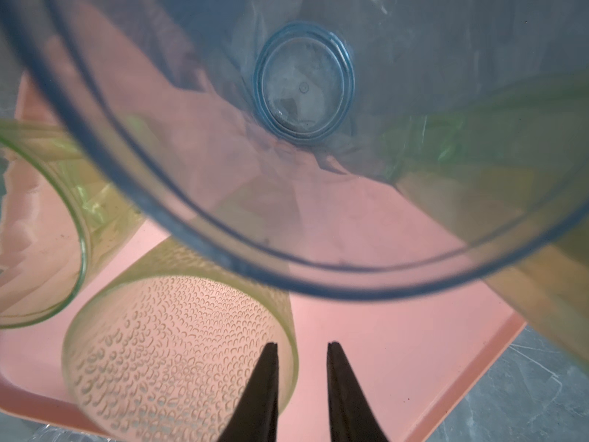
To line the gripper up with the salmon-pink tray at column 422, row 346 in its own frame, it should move 104 millimetres to the right and 113 millimetres down.
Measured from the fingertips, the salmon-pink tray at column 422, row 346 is 179 millimetres away.
